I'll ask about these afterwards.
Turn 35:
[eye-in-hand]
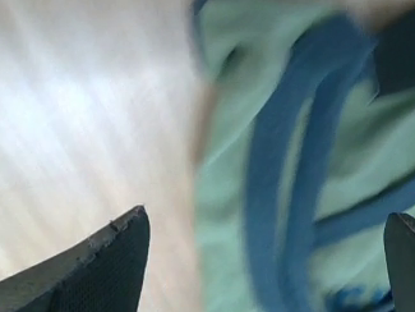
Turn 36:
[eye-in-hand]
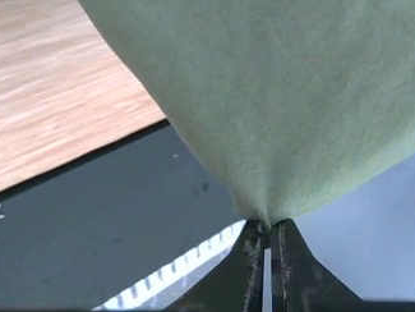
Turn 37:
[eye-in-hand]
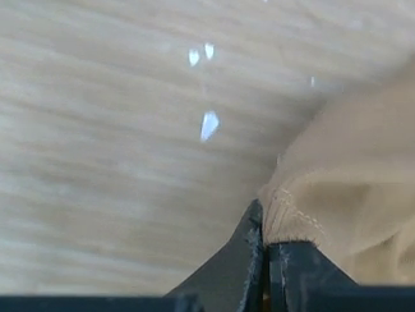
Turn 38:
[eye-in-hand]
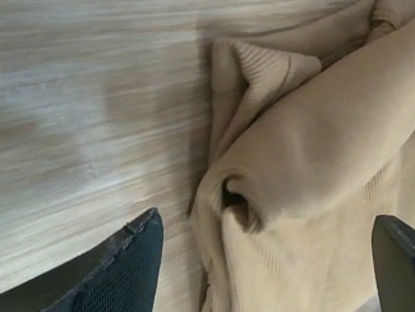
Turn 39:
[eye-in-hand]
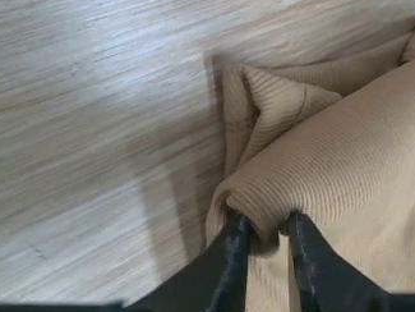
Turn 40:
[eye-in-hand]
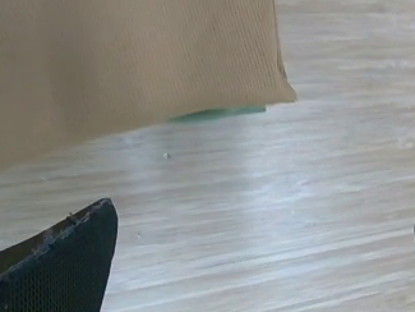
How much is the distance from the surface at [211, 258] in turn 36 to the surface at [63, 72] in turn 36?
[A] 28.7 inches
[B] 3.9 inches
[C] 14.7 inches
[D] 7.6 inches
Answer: [D] 7.6 inches
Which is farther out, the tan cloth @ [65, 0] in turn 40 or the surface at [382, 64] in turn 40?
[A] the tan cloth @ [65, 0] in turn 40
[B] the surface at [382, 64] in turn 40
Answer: [B] the surface at [382, 64] in turn 40
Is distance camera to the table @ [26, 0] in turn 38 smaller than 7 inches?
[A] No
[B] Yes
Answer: [B] Yes
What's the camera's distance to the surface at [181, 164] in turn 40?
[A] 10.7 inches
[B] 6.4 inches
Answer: [A] 10.7 inches
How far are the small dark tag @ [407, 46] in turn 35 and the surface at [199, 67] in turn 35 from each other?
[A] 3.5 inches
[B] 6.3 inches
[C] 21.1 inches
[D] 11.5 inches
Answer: [A] 3.5 inches
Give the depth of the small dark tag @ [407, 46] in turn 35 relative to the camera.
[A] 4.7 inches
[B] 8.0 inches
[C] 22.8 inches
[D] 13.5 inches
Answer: [B] 8.0 inches
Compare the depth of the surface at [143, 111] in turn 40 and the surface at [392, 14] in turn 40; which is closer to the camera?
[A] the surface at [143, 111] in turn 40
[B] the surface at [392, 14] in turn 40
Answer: [A] the surface at [143, 111] in turn 40
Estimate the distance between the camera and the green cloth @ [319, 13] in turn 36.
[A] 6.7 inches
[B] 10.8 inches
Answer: [A] 6.7 inches
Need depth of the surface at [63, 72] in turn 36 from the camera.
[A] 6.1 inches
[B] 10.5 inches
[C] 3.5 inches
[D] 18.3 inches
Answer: [B] 10.5 inches
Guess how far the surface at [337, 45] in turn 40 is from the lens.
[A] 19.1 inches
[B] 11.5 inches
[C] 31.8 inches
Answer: [B] 11.5 inches
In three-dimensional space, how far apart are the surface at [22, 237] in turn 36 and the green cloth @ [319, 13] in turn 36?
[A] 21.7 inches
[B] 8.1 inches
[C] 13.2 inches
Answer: [B] 8.1 inches
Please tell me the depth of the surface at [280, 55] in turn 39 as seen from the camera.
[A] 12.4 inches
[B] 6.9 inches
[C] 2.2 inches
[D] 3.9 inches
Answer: [B] 6.9 inches
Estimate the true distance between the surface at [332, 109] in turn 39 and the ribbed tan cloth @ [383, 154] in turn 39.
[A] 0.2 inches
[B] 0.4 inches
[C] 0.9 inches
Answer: [C] 0.9 inches
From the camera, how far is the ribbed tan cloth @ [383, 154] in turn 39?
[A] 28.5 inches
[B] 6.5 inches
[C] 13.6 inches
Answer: [B] 6.5 inches
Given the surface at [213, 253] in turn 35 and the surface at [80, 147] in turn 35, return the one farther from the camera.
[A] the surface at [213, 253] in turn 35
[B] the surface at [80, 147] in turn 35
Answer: [A] the surface at [213, 253] in turn 35
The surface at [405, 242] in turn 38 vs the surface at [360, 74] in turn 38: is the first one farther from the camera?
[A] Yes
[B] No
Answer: [B] No
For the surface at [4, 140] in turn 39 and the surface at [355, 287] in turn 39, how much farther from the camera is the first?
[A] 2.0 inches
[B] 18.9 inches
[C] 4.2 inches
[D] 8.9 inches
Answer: [A] 2.0 inches
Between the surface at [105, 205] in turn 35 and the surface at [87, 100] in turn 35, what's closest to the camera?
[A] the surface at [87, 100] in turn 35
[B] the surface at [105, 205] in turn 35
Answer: [A] the surface at [87, 100] in turn 35
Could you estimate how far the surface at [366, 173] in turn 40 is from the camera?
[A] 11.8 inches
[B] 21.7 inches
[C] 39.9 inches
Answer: [A] 11.8 inches
